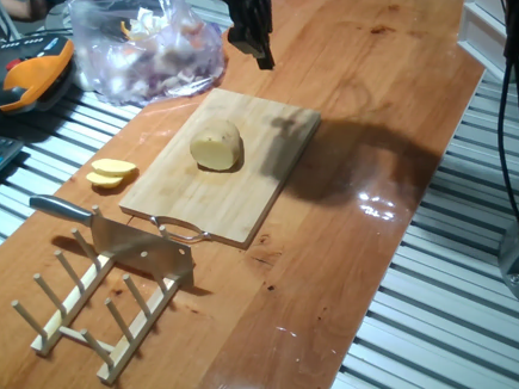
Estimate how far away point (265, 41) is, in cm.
82.3
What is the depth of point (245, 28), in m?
0.772
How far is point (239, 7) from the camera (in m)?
0.741
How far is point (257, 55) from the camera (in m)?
0.817
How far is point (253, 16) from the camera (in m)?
0.766
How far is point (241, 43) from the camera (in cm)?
76.6
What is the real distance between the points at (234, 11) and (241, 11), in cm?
1.1
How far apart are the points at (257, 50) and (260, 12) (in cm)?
5.6
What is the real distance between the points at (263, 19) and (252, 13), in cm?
3.5
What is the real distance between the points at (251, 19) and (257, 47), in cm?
3.9
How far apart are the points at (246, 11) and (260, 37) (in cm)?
5.1
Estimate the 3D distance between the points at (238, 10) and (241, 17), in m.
0.010
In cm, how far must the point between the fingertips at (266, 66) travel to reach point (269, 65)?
1.8
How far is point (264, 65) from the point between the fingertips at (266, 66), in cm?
2.4
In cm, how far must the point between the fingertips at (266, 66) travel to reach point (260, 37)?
6.1
